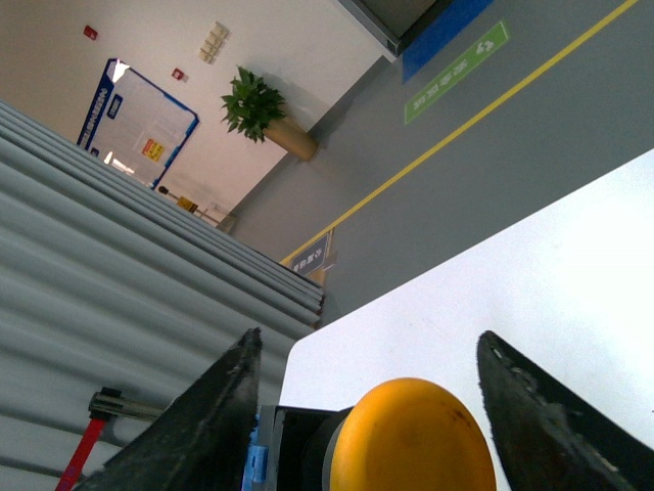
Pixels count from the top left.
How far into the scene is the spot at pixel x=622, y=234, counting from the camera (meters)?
0.384 meters.
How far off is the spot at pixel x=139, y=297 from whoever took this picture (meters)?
1.692 meters.
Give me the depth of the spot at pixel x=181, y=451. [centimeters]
6.1 centimeters, roughly.
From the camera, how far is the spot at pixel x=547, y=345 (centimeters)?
Looks like 38.9 centimeters.
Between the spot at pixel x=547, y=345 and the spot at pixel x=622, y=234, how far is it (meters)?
Approximately 0.127 meters.
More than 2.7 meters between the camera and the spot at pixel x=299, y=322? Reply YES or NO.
NO
